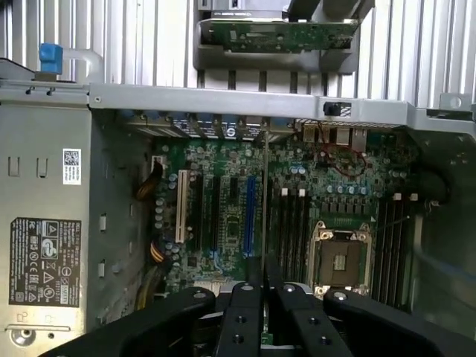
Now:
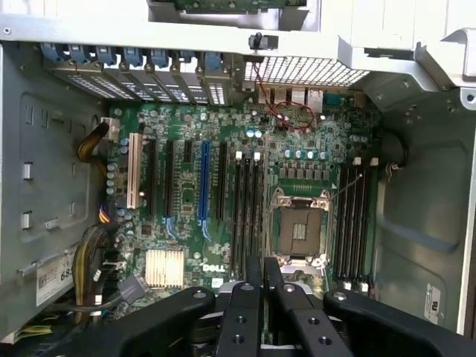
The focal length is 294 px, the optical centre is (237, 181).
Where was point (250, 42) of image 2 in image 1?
[325, 108]
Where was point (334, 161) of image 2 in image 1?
[373, 195]
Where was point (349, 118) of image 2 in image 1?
[388, 154]
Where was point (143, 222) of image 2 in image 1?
[189, 255]
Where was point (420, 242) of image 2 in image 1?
[465, 281]
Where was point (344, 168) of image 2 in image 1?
[383, 202]
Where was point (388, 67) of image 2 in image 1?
[448, 127]
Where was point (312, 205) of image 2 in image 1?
[352, 238]
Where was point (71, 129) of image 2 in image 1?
[130, 172]
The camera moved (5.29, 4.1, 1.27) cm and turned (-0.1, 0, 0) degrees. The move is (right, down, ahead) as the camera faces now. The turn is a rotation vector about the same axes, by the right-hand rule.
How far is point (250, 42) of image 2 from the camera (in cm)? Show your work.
In image 1: (325, 108)
Lens distortion: small
Without the rotation = (325, 108) rotated by (0.1, 0, 0) degrees = (325, 107)
Shift in x = 325 - 250 = 75 px
Pixels from centre = 325 - 237 = 88 px
Depth = (focal length * move right - pixels from centre * move ahead) / shift = (294 * 5.29 - 88 * 1.27) / 75 = (1555.26 - 111.76) / 75 = 1443.5 / 75 = 19.2 cm
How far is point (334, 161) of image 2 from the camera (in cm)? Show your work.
In image 1: (373, 195)
Lens distortion: small
Without the rotation = (373, 195) rotated by (0.1, 0, 0) degrees = (373, 194)
Shift in x = 373 - 334 = 39 px
Pixels from centre = 373 - 237 = 136 px
Depth = (focal length * move right - pixels from centre * move ahead) / shift = (294 * 5.29 - 136 * 1.27) / 39 = (1555.26 - 172.72) / 39 = 1382.54 / 39 = 35.4 cm
